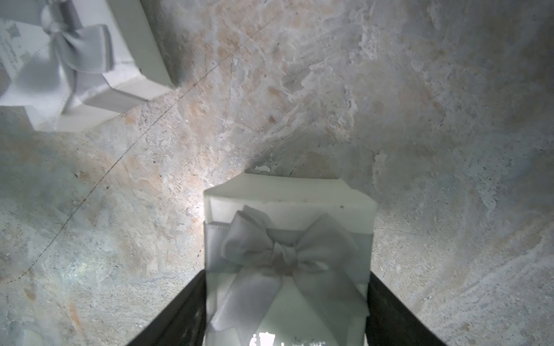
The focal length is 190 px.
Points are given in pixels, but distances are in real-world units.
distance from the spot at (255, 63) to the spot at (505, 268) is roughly 9 inches
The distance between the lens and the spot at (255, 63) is 5 inches.
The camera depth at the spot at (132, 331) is 7 inches.
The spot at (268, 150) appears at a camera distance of 6 inches.
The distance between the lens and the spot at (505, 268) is 6 inches.
